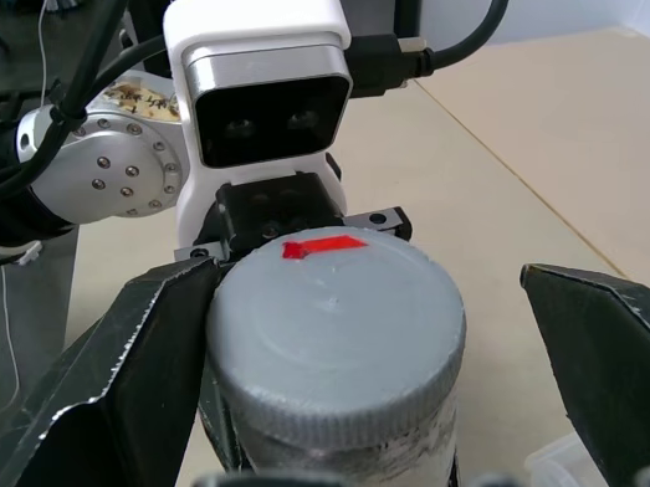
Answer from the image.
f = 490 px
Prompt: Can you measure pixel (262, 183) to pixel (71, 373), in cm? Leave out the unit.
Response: 10.8

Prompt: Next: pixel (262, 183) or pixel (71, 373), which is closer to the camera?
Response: pixel (71, 373)

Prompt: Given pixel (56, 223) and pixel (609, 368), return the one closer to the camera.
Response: pixel (609, 368)

